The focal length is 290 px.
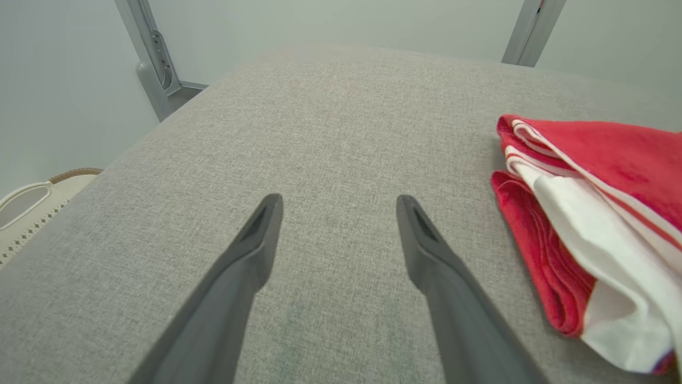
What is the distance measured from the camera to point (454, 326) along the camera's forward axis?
66mm

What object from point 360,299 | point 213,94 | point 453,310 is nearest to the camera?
point 453,310

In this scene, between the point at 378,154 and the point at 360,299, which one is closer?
the point at 360,299

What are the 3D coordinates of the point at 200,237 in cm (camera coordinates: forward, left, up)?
(17.1, 8.6, -2.8)

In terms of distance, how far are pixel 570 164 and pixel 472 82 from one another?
0.563ft

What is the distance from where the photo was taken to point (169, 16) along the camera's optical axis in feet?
2.560

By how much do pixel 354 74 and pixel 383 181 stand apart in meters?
0.174

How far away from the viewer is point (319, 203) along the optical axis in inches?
7.36

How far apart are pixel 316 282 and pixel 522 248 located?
0.115m

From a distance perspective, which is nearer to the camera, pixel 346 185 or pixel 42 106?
pixel 346 185

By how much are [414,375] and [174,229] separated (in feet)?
0.518

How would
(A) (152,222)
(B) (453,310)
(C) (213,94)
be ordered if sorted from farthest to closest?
(C) (213,94), (A) (152,222), (B) (453,310)

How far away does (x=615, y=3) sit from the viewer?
510 millimetres

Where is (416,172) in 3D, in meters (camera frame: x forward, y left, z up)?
(0.205, -0.055, 0.015)

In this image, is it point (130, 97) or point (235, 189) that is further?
point (130, 97)

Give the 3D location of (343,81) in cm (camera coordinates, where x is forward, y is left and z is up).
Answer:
(30.8, -0.3, 12.2)

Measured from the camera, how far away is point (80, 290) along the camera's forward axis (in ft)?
0.496

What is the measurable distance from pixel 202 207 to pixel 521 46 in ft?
2.378

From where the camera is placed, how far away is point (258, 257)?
0.252 feet

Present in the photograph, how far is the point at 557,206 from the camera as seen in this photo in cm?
14.9

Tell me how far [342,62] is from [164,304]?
0.318 metres

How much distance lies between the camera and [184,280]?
0.504 ft

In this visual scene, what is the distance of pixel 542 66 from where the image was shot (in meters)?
0.624
